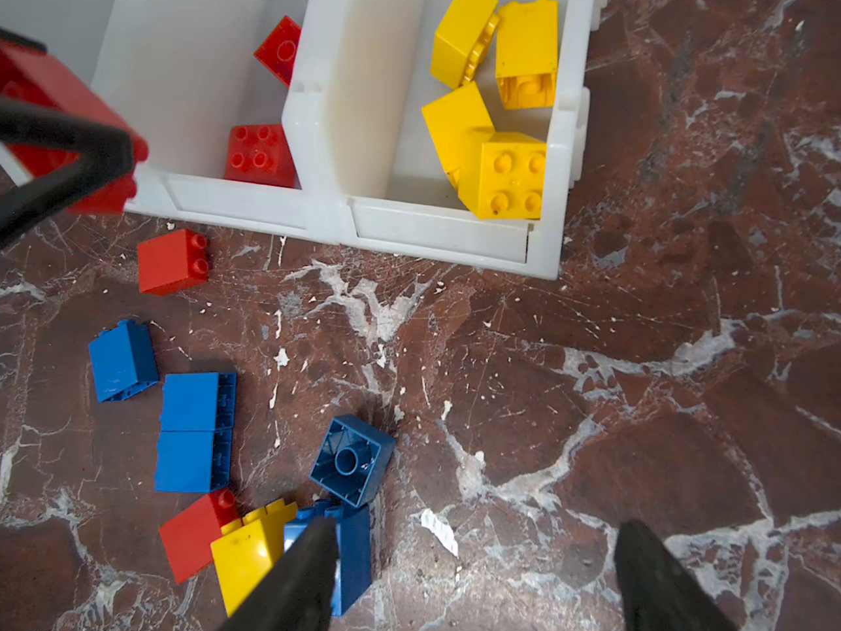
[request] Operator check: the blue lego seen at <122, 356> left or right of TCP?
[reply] Left.
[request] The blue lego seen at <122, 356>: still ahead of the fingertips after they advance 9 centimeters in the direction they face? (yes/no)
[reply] Yes.
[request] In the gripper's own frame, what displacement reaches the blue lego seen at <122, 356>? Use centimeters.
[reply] Left 22 centimeters / down 8 centimeters / forward 17 centimeters.
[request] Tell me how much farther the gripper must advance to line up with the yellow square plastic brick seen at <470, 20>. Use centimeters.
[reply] Around 19 centimeters.
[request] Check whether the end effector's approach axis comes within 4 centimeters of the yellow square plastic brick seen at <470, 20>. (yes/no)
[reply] No.
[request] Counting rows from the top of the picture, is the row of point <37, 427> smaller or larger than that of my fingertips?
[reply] Smaller.
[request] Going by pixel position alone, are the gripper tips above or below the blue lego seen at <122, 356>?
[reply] Below.
